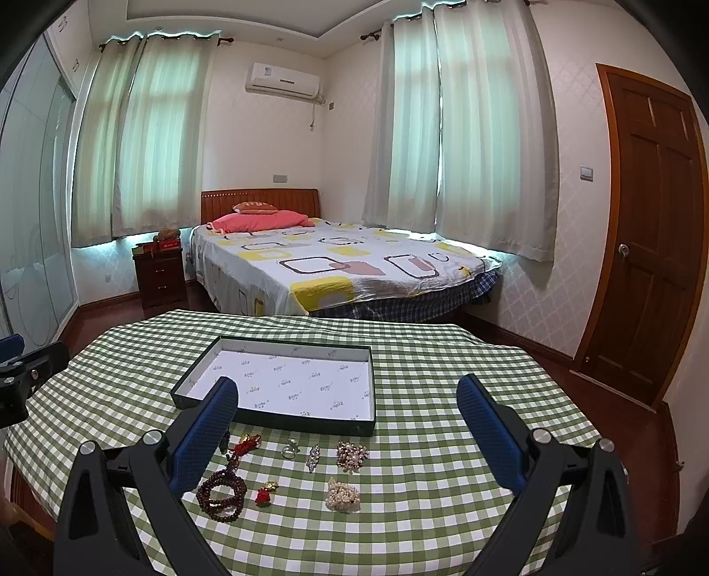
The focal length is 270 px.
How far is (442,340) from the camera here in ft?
2.245

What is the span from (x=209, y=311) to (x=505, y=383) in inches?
80.38

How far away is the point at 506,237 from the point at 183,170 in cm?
271.0

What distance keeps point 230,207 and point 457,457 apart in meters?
2.760

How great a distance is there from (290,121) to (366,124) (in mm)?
946

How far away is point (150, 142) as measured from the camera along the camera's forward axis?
65.76 inches

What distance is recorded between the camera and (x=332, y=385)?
1.556ft

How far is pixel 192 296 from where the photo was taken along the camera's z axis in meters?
2.205

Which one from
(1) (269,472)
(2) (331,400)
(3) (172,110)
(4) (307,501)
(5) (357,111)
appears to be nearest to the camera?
(4) (307,501)

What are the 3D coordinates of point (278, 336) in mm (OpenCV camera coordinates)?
(-159, 75, 637)

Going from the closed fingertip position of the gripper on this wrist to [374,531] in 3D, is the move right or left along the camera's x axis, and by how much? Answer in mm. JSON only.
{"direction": "right", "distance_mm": 31}

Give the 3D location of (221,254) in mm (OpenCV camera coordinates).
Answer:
(-697, -284, 1399)

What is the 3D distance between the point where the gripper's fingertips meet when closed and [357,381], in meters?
0.375

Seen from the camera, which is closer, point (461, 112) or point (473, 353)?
point (473, 353)

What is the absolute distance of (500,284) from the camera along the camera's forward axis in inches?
63.85

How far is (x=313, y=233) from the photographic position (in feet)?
6.550

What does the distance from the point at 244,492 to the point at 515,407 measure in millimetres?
462

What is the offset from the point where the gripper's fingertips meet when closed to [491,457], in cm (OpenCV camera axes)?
(5.1, 1.8, -5.4)

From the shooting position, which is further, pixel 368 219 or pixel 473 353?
pixel 368 219

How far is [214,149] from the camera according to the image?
2.179 meters

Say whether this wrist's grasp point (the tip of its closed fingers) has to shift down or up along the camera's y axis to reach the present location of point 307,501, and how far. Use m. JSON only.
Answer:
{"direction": "down", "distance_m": 0.197}

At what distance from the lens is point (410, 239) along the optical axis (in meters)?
1.906

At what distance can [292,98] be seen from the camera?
2437 mm

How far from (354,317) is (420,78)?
2.075 metres

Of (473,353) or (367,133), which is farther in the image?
(367,133)

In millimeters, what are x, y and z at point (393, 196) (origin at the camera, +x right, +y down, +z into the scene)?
(389, -875, 2066)

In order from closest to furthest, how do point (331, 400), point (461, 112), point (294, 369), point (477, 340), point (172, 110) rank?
point (331, 400), point (294, 369), point (477, 340), point (461, 112), point (172, 110)
